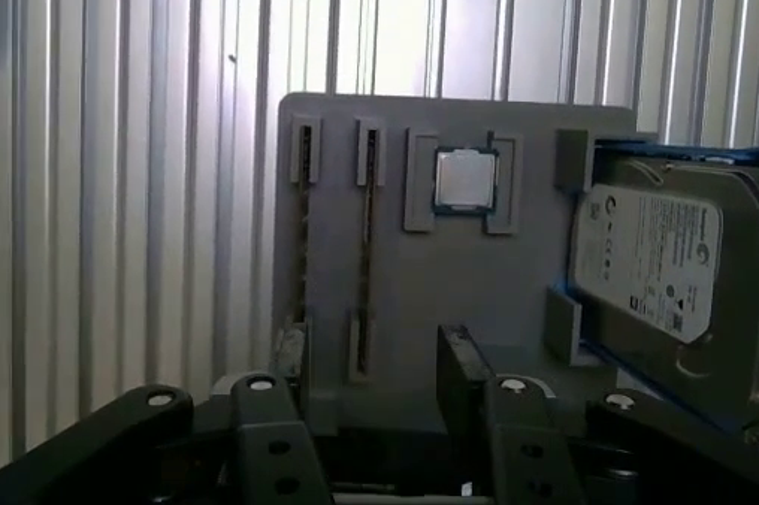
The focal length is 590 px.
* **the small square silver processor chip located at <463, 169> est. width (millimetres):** 33
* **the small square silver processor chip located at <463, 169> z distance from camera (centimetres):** 33
